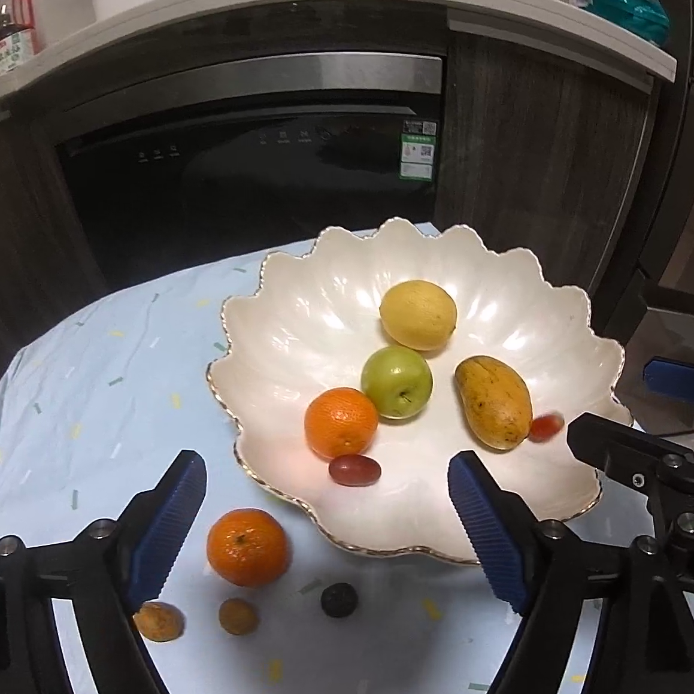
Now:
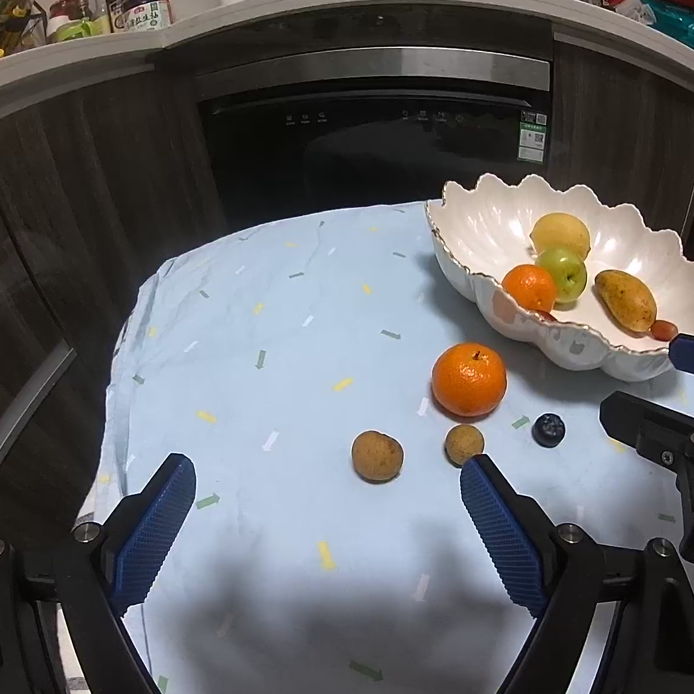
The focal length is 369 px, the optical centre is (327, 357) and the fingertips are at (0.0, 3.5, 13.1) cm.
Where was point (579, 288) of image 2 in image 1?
[420, 402]
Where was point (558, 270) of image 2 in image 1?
[385, 389]
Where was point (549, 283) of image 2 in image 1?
[367, 414]
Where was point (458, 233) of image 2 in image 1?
[280, 322]
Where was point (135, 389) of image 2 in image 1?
out of view
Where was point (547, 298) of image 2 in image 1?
[359, 436]
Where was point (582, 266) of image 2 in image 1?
[424, 376]
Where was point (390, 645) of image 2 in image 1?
out of view
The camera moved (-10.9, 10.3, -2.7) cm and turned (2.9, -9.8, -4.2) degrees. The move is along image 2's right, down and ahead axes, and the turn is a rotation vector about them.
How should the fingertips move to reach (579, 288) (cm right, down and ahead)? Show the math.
In image 1: (420, 402)
Lens distortion: too large to triangulate
Depth ≈ 24.5 cm
Right of the camera ≈ 20.6 cm
Down from the camera ≈ -5.6 cm
From the fingertips = (right, down, depth) - fingertips = (20.6, -5.6, 24.5) - (0.0, 3.5, 13.1) = (20.6, -9.1, 11.4) cm
Is that point where the fingertips would close? no
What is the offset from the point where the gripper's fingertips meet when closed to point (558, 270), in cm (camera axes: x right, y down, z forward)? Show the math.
In image 1: (385, 389)
Lens distortion: too large to triangulate
Depth ≈ 24.4 cm
Right of the camera ≈ 18.3 cm
Down from the camera ≈ -6.9 cm
From the fingertips = (right, down, depth) - fingertips = (18.3, -6.9, 24.4) - (0.0, 3.5, 13.1) = (18.3, -10.4, 11.3) cm
Is that point where the fingertips would close? no
